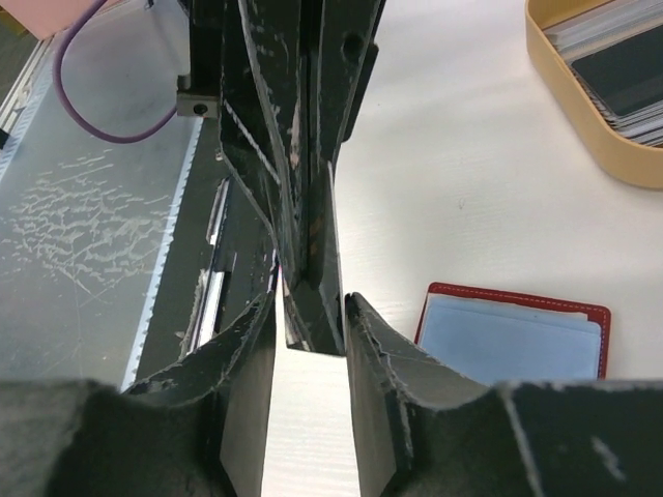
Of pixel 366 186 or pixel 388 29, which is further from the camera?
pixel 388 29

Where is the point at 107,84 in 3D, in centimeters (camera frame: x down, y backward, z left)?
(-23.7, -62.9, 32.3)

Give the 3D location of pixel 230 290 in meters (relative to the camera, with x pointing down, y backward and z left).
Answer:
(0.035, -0.366, 0.083)

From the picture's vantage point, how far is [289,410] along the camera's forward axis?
29.9 centimetres

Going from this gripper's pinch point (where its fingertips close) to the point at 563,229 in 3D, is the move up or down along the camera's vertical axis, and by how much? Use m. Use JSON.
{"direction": "up", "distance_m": 0.030}

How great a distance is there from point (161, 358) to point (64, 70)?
60.2cm

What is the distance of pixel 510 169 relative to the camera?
1.066 ft

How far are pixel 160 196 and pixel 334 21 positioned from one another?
0.365 metres

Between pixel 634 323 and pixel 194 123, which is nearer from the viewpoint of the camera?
pixel 634 323

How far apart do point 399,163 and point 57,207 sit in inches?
16.38

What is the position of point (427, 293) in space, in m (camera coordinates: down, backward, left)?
(0.030, -0.300, -0.063)

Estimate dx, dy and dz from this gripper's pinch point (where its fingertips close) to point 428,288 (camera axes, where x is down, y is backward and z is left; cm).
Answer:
(0.9, -15.2, -7.2)

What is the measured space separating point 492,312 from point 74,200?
0.479m

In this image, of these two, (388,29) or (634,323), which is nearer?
(634,323)

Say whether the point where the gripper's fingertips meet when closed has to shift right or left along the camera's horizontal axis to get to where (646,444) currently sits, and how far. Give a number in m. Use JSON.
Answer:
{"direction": "right", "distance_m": 0.030}

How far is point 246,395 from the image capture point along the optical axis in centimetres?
7.9

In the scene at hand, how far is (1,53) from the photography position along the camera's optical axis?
381.1 centimetres

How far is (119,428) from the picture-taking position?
0.036 m

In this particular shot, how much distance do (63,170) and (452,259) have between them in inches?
19.92

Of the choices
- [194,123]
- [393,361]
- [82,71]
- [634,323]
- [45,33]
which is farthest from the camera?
[45,33]

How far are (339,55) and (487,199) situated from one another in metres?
0.208

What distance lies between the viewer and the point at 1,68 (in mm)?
3619

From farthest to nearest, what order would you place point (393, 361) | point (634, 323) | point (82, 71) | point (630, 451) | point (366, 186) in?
point (82, 71) → point (366, 186) → point (634, 323) → point (393, 361) → point (630, 451)

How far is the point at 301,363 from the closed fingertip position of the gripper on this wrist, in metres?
0.175

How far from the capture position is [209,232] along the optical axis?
403mm

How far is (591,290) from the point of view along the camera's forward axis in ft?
0.873

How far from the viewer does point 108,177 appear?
0.513 metres
